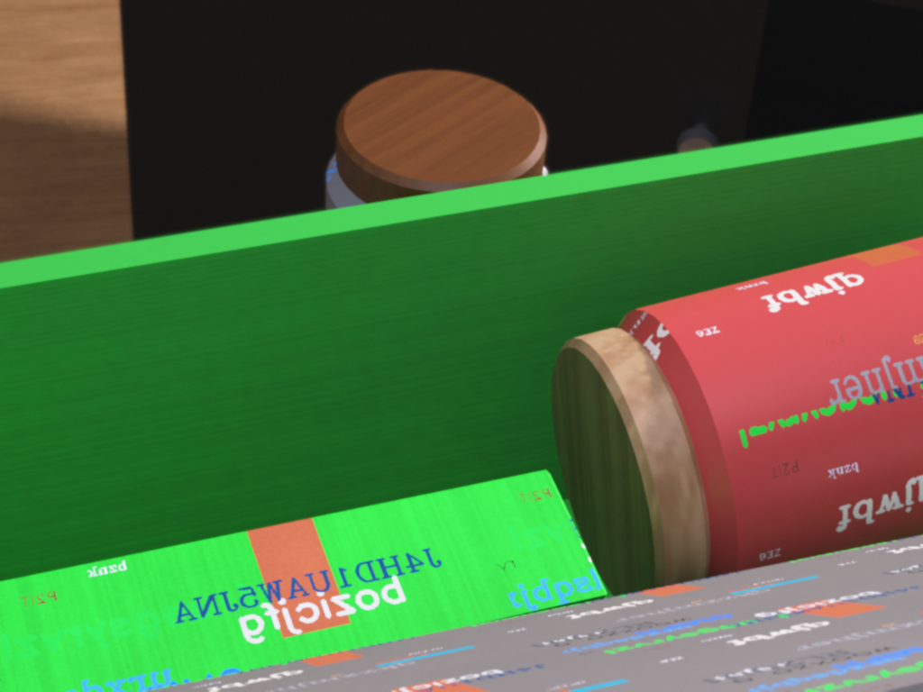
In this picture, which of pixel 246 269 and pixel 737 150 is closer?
pixel 246 269

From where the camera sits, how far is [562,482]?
24.64 inches

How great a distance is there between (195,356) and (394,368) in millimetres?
58

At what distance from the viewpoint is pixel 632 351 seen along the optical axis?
521mm

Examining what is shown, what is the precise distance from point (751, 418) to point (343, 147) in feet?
0.49

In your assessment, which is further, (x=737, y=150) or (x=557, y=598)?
(x=737, y=150)

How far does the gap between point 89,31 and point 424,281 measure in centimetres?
198.1

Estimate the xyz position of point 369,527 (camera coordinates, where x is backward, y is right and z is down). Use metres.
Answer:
(-0.482, -0.021, 0.042)

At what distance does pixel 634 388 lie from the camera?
0.51 metres

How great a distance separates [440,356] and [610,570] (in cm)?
7.6

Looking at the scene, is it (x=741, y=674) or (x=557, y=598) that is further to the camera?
(x=557, y=598)

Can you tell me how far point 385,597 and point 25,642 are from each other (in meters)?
0.08

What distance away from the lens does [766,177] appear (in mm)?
573

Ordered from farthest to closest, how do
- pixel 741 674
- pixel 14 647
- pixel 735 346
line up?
pixel 735 346 → pixel 14 647 → pixel 741 674

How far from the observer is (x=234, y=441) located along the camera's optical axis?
56.9 centimetres

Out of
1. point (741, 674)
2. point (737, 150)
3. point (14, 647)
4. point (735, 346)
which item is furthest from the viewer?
point (737, 150)

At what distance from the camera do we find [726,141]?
4.534ft

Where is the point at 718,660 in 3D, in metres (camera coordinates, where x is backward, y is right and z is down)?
(-0.332, 0.041, 0.050)

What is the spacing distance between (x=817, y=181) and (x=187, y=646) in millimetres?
232

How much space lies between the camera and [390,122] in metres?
0.59

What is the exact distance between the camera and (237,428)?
56.6 centimetres

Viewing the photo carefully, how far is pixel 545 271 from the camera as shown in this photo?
1.862ft

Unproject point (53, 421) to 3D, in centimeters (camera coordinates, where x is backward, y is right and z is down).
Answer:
(-54.2, -10.6, 2.0)
